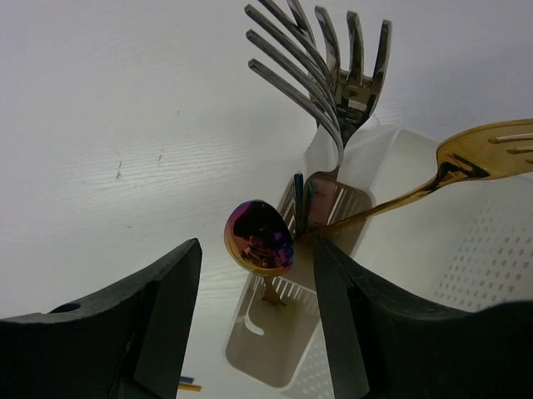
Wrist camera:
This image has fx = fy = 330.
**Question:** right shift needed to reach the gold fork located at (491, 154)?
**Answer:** yes

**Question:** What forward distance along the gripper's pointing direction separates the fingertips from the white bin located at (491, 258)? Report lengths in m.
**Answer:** 0.042

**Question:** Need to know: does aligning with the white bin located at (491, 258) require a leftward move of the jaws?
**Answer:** no

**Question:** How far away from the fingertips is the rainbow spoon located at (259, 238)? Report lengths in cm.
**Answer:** 0.4

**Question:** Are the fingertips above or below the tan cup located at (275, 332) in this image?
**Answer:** above

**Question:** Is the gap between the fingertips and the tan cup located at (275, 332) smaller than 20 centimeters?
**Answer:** yes

